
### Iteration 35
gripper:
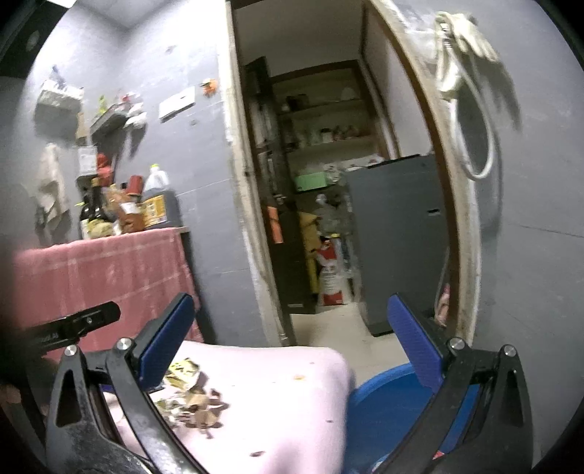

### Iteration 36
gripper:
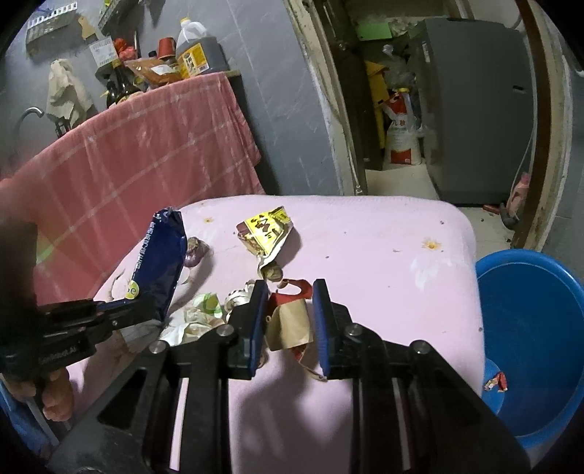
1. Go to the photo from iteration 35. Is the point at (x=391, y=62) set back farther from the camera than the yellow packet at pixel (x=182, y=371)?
yes
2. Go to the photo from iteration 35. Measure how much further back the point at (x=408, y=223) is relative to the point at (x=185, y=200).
Roughly 0.20 meters farther from the camera.
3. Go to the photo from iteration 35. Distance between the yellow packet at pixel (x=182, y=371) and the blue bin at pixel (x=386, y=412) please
0.37 meters
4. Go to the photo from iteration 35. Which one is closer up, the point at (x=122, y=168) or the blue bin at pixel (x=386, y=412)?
The closer one is the blue bin at pixel (x=386, y=412).
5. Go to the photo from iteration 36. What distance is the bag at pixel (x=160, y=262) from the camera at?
Approximately 0.18 meters.
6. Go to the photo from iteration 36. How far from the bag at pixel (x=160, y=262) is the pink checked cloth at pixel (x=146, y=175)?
0.27 meters
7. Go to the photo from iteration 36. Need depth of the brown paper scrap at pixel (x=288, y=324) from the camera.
It's about 0.10 meters away.
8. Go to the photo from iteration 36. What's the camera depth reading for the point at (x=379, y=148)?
Depth: 1.29 meters.
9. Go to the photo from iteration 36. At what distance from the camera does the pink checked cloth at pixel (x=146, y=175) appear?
It's roughly 0.35 meters from the lens.
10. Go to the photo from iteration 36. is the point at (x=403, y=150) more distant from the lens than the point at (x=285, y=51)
yes
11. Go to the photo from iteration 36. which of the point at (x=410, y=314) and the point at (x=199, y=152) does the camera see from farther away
The more distant is the point at (x=199, y=152).
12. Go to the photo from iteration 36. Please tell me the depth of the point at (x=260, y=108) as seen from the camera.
The depth is 0.59 meters.
